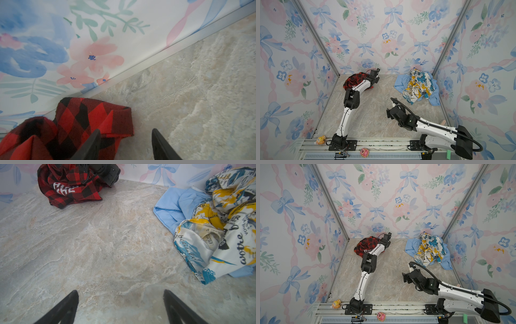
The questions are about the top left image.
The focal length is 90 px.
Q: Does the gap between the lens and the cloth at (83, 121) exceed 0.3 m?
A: no
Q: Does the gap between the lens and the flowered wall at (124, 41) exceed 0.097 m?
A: yes
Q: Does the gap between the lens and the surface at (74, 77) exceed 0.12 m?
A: yes
